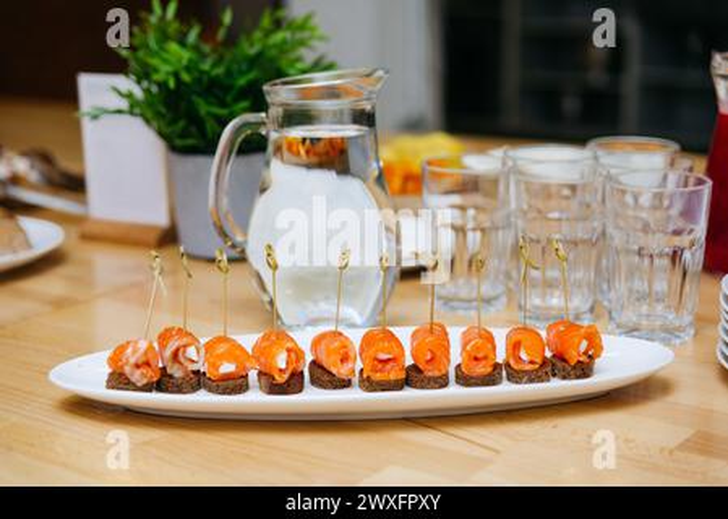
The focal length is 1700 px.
Is the breadth of the drinking glass seen at (561, 218) smaller than 4 cm?
[A] Yes [B] No
[B] No
How long is the appetizer tray seen at (370, 404) in reality?
[A] 22 cm [B] 42 cm
[B] 42 cm
Can you estimate how long the drinking glass seen at (561, 218) is?
[A] 14 cm [B] 64 cm [C] 134 cm [D] 30 cm
[A] 14 cm
